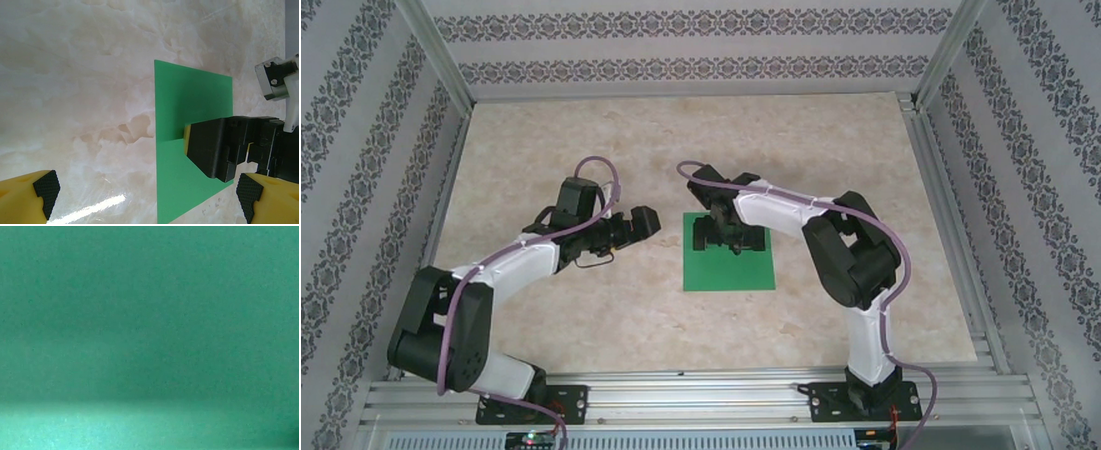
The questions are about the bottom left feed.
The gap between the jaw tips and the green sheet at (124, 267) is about 0.046 m.
